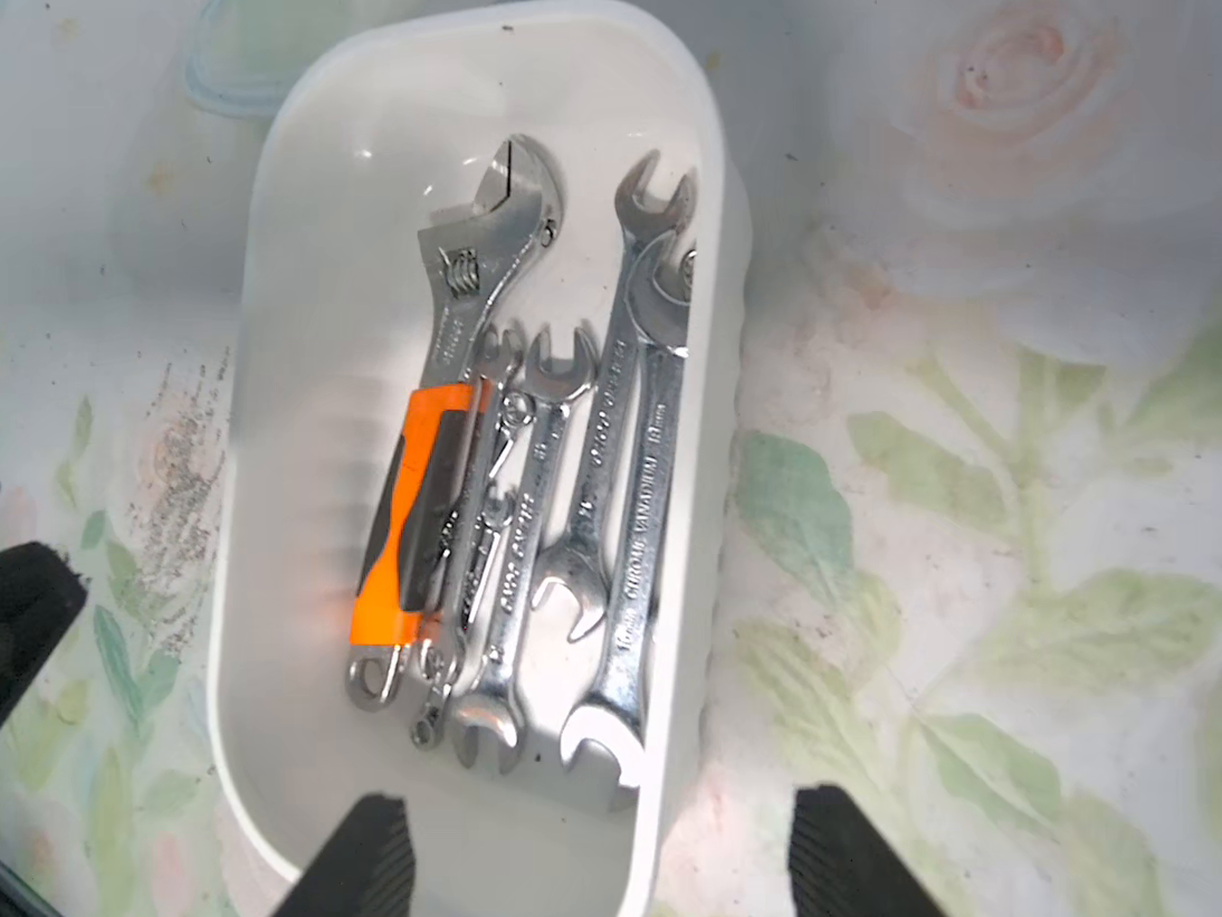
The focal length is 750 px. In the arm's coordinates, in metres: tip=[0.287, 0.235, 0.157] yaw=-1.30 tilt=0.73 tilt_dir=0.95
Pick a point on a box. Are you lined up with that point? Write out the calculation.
Box: at (241, 394)
Where the gripper would land if lowered straight down: (820, 603)
Offset right in the image ≈ -0.175 m
Offset up in the image ≈ 0.058 m
Image right, in the arm's axes = (cos(yaw), sin(yaw)) = (cos(-1.30), sin(-1.30)) = (0.267, -0.964)
Image up, in the arm's axes = (-sin(yaw), cos(yaw)) = (0.964, 0.267)
Move = offset right · image right + offset up · image up = -0.175 · (0.267, -0.964) + 0.058 · (0.964, 0.267) = (0.009, 0.184) m
Target = tip + move = (0.287, 0.235) + (0.009, 0.184) = (0.296, 0.419) m
Distance to move = √(0.009² + 0.184²) = 0.184 m
Lined up (within 0.02 m)? 0.184 ≥ 0.02, so no
